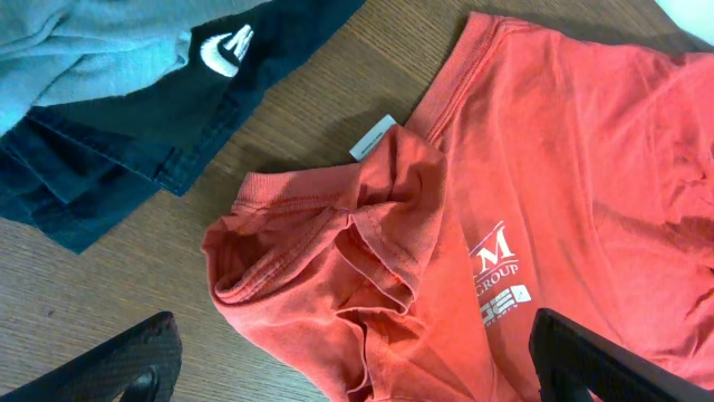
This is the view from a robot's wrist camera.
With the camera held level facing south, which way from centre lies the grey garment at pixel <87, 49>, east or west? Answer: east
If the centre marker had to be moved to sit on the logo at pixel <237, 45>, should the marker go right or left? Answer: left
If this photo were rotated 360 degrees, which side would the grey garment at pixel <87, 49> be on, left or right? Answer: left
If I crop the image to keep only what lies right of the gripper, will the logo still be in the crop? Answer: no
